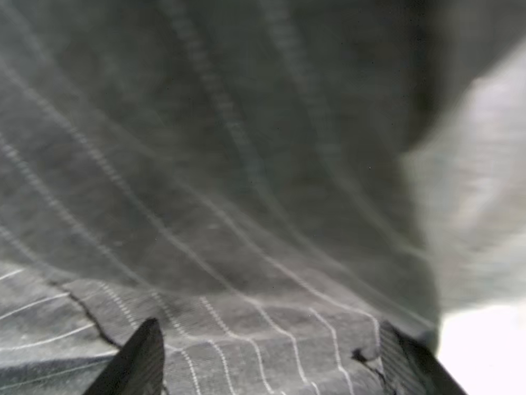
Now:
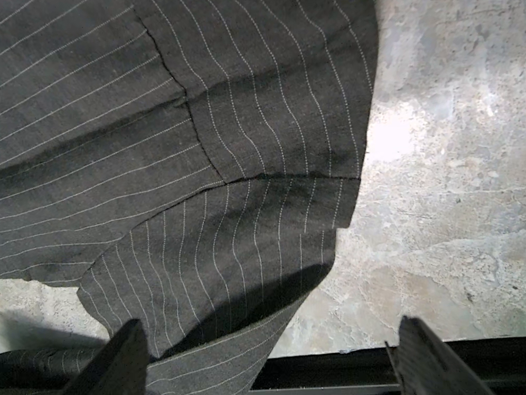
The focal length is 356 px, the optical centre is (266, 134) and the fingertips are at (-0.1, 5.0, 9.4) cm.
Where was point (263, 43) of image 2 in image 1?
[264, 317]
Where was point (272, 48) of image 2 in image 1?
[280, 324]
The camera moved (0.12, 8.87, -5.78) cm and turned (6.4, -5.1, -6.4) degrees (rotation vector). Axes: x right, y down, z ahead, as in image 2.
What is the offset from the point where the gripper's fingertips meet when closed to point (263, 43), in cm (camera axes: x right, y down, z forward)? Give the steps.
Match in image 1: (264, 317)
Lens distortion: small
Corrected for the turn = (264, 317) rotated by (-6.4, 5.1, 6.4) degrees = (273, 371)
Disparity in y = 371 − 43 = 328 px
Pixels from centre = 371 − 134 = 237 px
Depth = (focal length × move down − pixels from centre × move ahead) / disparity = (356 × 8.87 − 237 × (-5.78)) / 328 = (3157.72 − (-1369.86)) / 328 = 4527.58 / 328 = 13.8 cm
Right of the camera ≈ -0.1 cm
Down from the camera ≈ -3.3 cm
From the fingertips = (right, down, depth) − fingertips = (-0.1, -3.3, 13.8) − (-0.1, 5.0, 9.4) = (0.0, -8.3, 4.4) cm
If I closed now, would that point be between the fingertips? no
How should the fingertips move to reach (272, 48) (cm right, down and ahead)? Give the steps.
Match in image 1: (280, 324)
Lens distortion: small
Corrected for the turn = (280, 324) rotated by (-6.4, 5.1, 6.4) degrees = (289, 382)
Disparity in y = 382 − 48 = 334 px
Pixels from centre = 382 − 134 = 248 px
Depth = (focal length × move down − pixels from centre × move ahead) / disparity = (356 × 8.87 − 248 × (-5.78)) / 334 = (3157.72 − (-1433.44)) / 334 = 4591.16 / 334 = 13.7 cm
Right of the camera ≈ 0.2 cm
Down from the camera ≈ -3.1 cm
From the fingertips = (right, down, depth) − fingertips = (0.2, -3.1, 13.7) − (-0.1, 5.0, 9.4) = (0.3, -8.1, 4.3) cm
If I closed now, would that point be between the fingertips? no
